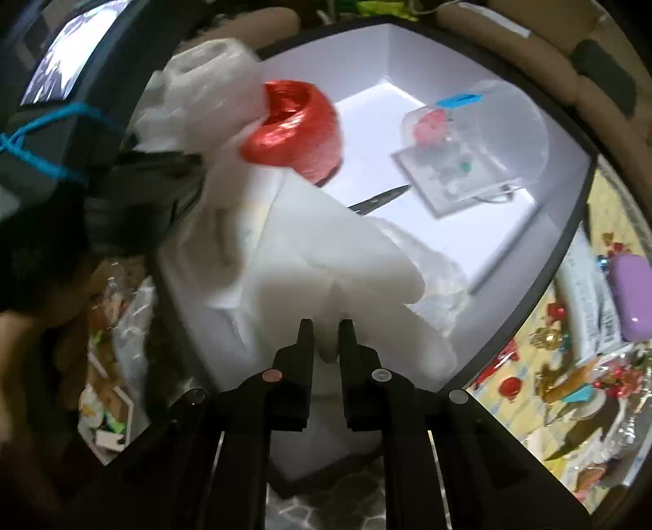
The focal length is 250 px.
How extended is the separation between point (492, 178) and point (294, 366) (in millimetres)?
275

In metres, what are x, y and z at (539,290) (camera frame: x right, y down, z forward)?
(0.100, 0.013, 0.085)

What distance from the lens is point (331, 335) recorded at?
0.120 meters

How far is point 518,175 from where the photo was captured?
8.45 inches

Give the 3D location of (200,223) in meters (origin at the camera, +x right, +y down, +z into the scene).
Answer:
(-0.080, -0.025, 0.147)

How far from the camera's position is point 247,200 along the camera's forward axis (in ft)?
0.495

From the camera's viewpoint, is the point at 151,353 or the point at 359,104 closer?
the point at 151,353

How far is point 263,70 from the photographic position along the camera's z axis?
0.188 metres

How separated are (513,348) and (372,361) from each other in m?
0.182

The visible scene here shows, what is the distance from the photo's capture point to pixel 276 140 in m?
0.166

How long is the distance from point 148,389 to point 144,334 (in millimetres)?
61

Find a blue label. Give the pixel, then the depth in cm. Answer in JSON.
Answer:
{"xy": [460, 101], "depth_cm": 14.7}

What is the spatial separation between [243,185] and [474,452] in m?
0.174

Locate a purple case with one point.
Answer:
[632, 294]

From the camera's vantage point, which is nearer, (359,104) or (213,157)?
(213,157)

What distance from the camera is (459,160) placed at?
232 millimetres

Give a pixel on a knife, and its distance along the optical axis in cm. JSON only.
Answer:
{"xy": [379, 200], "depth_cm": 22.9}

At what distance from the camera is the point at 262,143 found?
16.4 cm

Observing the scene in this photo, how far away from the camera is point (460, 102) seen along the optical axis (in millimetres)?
147

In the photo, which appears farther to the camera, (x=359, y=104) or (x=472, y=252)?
(x=359, y=104)
